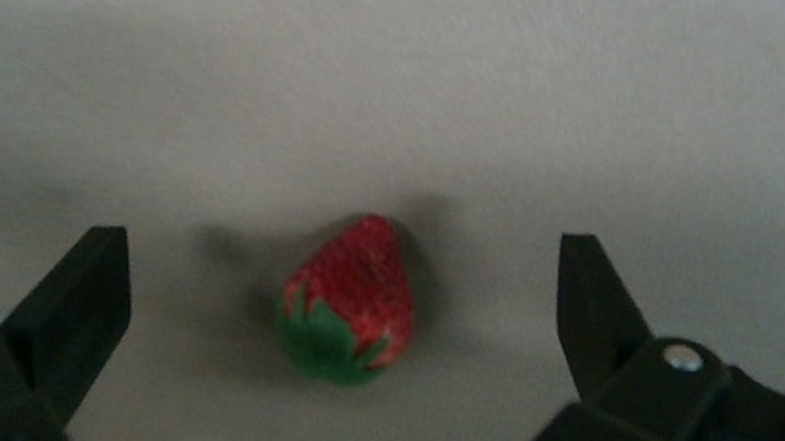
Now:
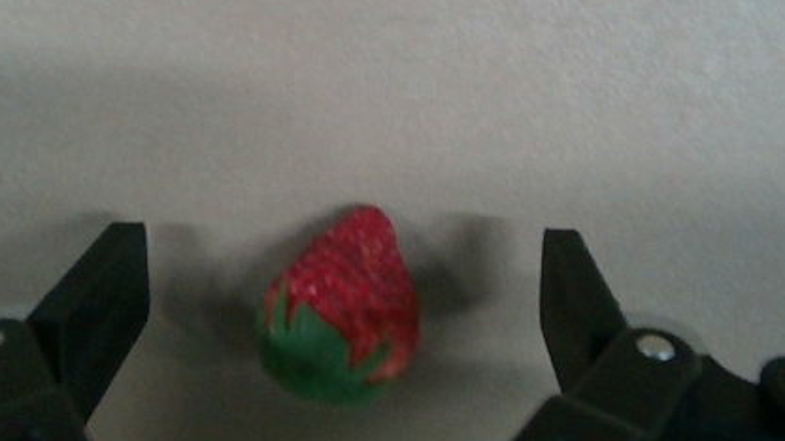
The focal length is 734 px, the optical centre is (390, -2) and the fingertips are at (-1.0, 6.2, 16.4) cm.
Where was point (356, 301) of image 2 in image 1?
[364, 299]
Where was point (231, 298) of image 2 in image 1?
[246, 280]
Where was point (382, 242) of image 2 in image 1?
[387, 248]
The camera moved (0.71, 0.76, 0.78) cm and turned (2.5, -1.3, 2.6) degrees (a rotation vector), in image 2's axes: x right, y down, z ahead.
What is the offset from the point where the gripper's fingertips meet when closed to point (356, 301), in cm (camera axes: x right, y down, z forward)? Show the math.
Match in image 1: (364, 299)
Lens distortion: small
Without the rotation = (364, 299) rotated by (-2.5, 1.3, -2.6) degrees = (395, 338)
Shift in x = 395 - 356 = 39 px
Pixels from centre = 395 - 390 = 5 px
Depth = (focal length * move right - pixels from centre * move ahead) / shift = (734 * 0.71 - 5 * 0.78) / 39 = (521.14 - 3.9) / 39 = 517.24 / 39 = 13.3 cm
Right of the camera = (x - centre x) * depth / focal length = (356 - 390) * 13.3 / 734 = -0.6 cm
Down from the camera = (y - centre y) * depth / focal length = (301 - (-2)) * 13.3 / 734 = 5.5 cm
From the fingertips = (right, down, depth) - fingertips = (-0.6, 5.5, 13.3) - (-1.0, 6.2, 16.4) = (0.4, -0.7, -3.1) cm
Is that point where the fingertips would close? maybe
